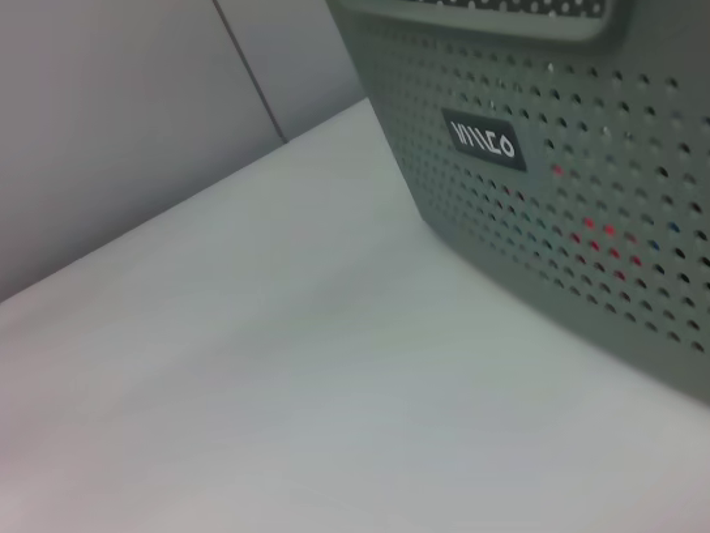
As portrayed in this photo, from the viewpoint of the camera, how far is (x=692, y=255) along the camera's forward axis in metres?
0.246

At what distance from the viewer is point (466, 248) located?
1.378ft

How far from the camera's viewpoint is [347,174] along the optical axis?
1.972 ft

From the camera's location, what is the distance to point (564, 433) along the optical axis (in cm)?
31.5

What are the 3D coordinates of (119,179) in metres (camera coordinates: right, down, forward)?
(-0.201, -0.074, 0.689)

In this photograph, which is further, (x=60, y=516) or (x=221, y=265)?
(x=221, y=265)

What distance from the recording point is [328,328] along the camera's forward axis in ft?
1.459

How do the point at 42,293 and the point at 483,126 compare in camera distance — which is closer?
the point at 483,126

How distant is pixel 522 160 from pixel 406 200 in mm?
231

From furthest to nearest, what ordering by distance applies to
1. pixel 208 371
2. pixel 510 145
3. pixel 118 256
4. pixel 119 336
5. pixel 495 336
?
pixel 118 256
pixel 119 336
pixel 208 371
pixel 495 336
pixel 510 145

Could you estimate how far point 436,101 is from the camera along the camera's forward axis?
13.34 inches

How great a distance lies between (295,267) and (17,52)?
29.4 cm

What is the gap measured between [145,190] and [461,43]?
1.535ft

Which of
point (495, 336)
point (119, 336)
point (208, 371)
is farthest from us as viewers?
point (119, 336)

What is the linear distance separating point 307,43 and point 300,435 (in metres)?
0.423

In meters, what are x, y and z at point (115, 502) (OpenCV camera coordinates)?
(-0.119, 0.117, 0.397)

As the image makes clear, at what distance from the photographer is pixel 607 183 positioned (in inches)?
10.26

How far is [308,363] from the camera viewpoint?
1.397 ft

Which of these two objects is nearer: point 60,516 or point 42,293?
point 60,516

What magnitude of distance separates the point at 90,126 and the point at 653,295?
1.703ft

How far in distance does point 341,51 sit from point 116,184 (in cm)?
22.8

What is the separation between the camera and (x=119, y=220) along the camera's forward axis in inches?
27.66

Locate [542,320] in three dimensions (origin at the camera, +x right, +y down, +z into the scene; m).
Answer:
(0.090, 0.026, 0.376)
